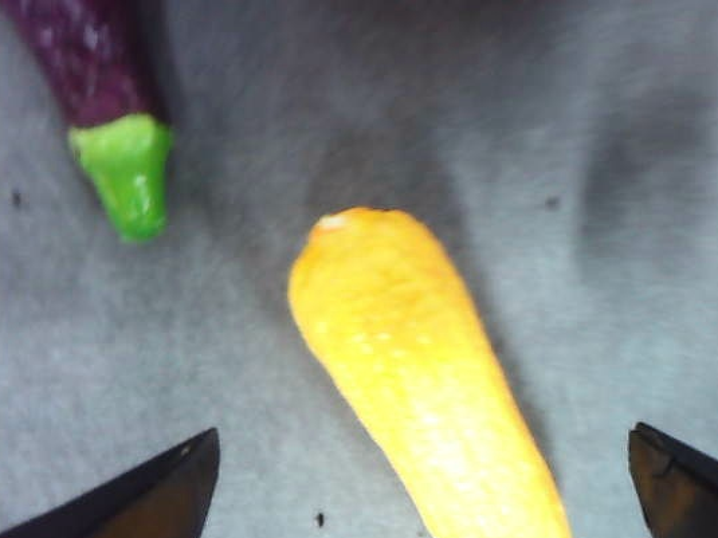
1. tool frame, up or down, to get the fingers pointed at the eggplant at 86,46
The gripper should go up.
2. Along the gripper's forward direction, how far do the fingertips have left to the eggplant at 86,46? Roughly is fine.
3 cm from the fingertips.
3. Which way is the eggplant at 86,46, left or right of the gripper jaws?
Left, I think.
